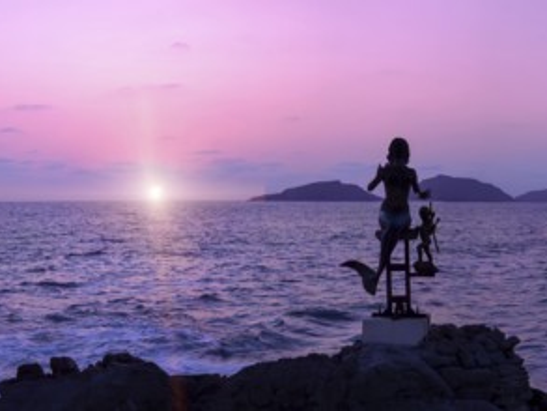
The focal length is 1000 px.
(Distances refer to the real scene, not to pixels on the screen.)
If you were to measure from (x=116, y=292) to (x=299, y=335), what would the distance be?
15.9 m

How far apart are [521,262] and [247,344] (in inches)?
1388

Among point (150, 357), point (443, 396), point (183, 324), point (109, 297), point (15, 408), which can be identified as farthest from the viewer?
point (109, 297)

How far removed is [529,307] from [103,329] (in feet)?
46.5

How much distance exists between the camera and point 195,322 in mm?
31261

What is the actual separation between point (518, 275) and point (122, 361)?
37.6 m

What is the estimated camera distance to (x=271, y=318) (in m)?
31.6

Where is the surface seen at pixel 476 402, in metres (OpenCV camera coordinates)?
(2.05, 1.99, 9.89)

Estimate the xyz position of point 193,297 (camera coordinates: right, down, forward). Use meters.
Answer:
(-3.03, 3.52, 38.63)

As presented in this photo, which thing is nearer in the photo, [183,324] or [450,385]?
[450,385]

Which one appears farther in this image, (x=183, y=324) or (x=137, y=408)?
(x=183, y=324)

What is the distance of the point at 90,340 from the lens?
90.9 feet

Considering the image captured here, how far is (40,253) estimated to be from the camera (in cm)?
7176

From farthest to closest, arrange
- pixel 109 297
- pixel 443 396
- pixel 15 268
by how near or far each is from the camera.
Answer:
pixel 15 268
pixel 109 297
pixel 443 396

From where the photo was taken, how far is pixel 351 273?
47462 mm

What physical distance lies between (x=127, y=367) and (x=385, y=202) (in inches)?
137

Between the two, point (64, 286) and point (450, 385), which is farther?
point (64, 286)

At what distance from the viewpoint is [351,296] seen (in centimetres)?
3726

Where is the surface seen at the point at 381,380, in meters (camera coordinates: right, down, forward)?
(1.09, 1.76, 9.97)

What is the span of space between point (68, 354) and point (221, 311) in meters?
9.41

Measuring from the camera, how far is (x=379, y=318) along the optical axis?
10900 mm

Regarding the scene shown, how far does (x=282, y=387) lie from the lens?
10677 mm

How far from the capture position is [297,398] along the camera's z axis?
415 inches
